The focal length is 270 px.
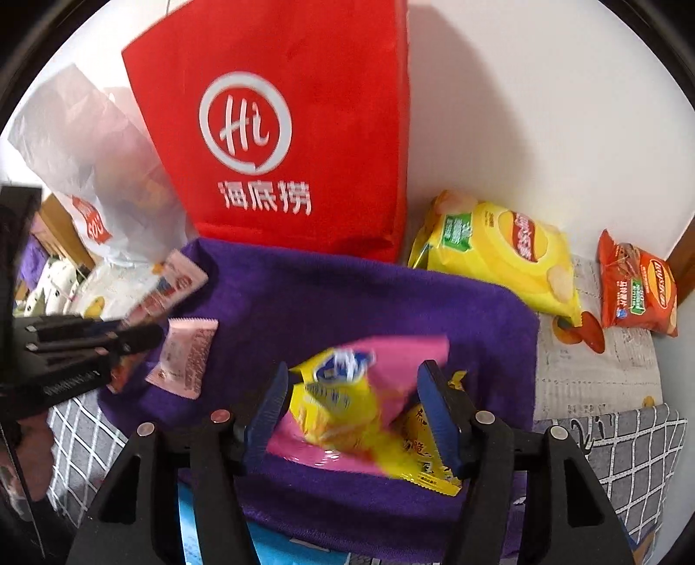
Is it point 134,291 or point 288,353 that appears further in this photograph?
point 134,291

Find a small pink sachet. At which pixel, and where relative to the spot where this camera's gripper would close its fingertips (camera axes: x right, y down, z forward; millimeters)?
(187,357), offset (-139, 15, 59)

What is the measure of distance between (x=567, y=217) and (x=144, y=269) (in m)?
0.55

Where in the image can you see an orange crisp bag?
(637, 287)

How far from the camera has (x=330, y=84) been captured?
0.12 meters

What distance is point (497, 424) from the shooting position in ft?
0.22

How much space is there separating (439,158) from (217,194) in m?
0.22

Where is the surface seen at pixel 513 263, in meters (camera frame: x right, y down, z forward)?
(0.143, -0.029, 0.208)

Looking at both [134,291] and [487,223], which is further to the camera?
[134,291]

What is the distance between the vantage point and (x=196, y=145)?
169 millimetres

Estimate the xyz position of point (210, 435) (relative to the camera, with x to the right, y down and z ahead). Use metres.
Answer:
(-0.043, 0.041, 0.063)

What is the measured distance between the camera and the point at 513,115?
6.92 inches

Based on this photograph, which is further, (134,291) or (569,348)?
(134,291)

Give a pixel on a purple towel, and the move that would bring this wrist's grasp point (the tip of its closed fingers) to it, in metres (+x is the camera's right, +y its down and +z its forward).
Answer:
(348, 296), offset (-0.005, -0.036, 0.105)

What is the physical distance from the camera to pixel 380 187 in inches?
6.57

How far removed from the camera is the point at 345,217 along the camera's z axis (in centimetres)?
19.5

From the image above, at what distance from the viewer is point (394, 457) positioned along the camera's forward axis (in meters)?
0.13

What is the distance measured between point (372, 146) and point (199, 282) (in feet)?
0.52

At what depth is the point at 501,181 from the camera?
0.24 m

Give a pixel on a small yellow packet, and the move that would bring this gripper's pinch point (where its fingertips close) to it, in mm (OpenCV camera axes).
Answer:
(426, 461), offset (40, 58, -2)

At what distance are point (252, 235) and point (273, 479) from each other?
212 millimetres
